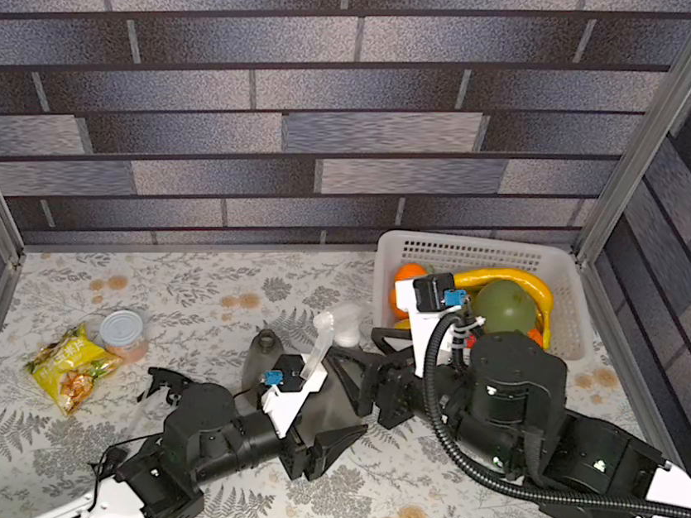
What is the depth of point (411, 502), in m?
0.904
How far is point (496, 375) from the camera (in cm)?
46.0
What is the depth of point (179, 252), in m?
1.236
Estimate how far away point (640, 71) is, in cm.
99.3
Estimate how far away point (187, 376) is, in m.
1.041
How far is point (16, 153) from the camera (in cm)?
109.6
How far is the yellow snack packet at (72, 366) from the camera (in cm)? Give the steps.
Real span ≈ 11.0 cm
Edges: (47, 389), (98, 343)
Span in pixels = √((98 - 47)² + (389 - 343)²) = 69 px
Focal length ≈ 600 px
Depth = focal length × real span / span in pixels = 600 × 11.0 / 69 = 95.7 cm
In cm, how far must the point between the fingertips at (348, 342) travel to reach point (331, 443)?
11.0
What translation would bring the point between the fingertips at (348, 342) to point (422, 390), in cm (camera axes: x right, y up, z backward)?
5.6, -3.8, 9.2
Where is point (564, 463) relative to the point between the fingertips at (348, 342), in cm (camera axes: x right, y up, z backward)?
14.8, -8.4, 17.4
